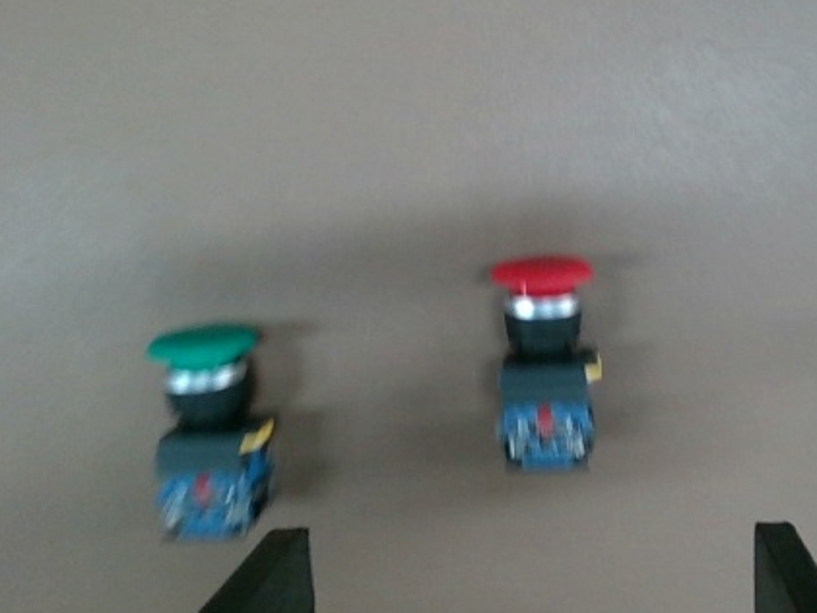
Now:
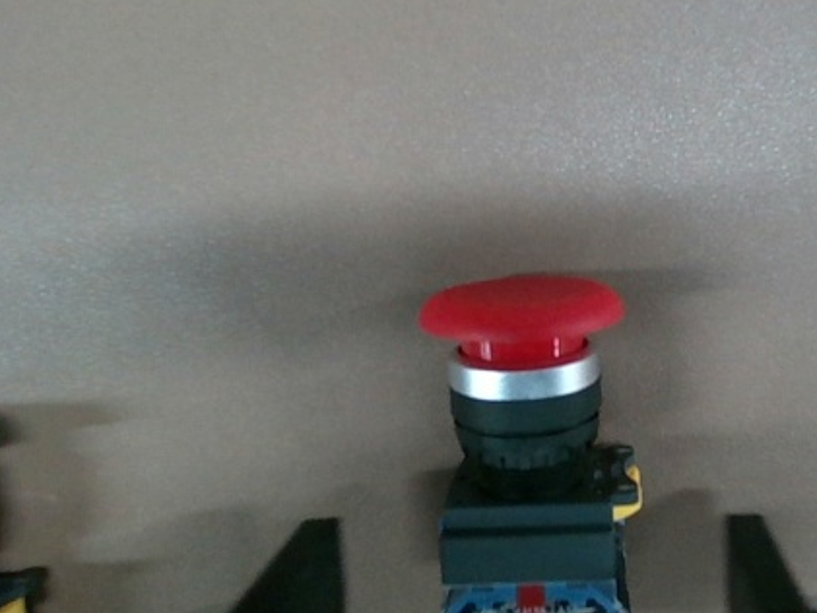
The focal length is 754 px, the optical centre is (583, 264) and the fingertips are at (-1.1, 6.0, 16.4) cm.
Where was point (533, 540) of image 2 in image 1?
[546, 386]
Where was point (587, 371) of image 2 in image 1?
[574, 306]
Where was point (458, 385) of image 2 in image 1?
[508, 311]
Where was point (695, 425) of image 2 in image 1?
[632, 335]
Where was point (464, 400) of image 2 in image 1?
[511, 319]
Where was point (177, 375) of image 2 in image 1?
[351, 306]
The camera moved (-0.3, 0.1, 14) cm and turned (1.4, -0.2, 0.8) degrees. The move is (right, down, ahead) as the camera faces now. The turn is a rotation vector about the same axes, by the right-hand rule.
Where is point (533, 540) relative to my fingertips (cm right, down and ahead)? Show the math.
Match in image 1: (546, 386)
Lens distortion: small
Corrected for the turn = (546, 386) rotated by (-1.4, 0.2, -0.8) degrees = (550, 405)
Shift in y = 405 - 540 = -135 px
Pixels from centre = 405 - 264 = 141 px
Depth = (focal length * move down - pixels from centre * move ahead) / shift = (754 * 0.1 - 141 * 14) / (-135) = (75.4 - 1974) / (-135) = -1898.6 / (-135) = 14.1 cm
Right of the camera = (x - centre x) * depth / focal length = (533 - 583) * 14.1 / 754 = -0.9 cm
Down from the camera = (y - centre y) * depth / focal length = (540 - 264) * 14.1 / 754 = 5.2 cm
From the fingertips = (right, down, depth) - fingertips = (-0.9, 5.2, 14.1) - (-1.1, 6.0, 16.4) = (0.2, -0.8, -2.3) cm
Would the fingertips close on that exact spot? maybe
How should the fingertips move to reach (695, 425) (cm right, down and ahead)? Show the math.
Match in image 1: (632, 335)
Lens distortion: small
Corrected for the turn = (632, 335) rotated by (-1.4, 0.2, -0.8) degrees = (636, 353)
Shift in y = 353 - 425 = -72 px
Pixels from centre = 353 - 264 = 89 px
Depth = (focal length * move down - pixels from centre * move ahead) / shift = (754 * 0.1 - 89 * 14) / (-72) = (75.4 - 1246) / (-72) = -1170.6 / (-72) = 16.3 cm
Right of the camera = (x - centre x) * depth / focal length = (695 - 583) * 16.3 / 754 = 2.4 cm
Down from the camera = (y - centre y) * depth / focal length = (425 - 264) * 16.3 / 754 = 3.5 cm
From the fingertips = (right, down, depth) - fingertips = (2.4, 3.5, 16.3) - (-1.1, 6.0, 16.4) = (3.5, -2.5, -0.1) cm
Would the fingertips close on that exact spot? no
